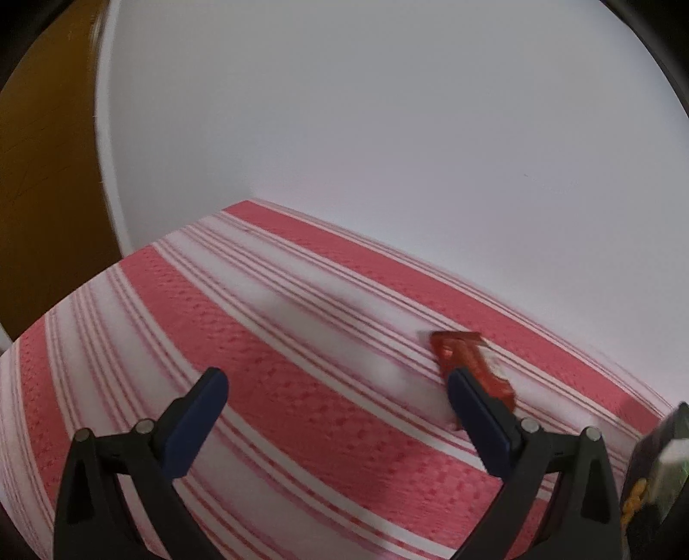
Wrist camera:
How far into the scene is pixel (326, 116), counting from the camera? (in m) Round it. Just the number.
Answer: 0.28
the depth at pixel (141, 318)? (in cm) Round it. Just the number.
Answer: 20
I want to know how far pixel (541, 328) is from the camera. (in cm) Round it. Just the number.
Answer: 25
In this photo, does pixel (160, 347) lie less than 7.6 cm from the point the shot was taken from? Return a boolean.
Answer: false
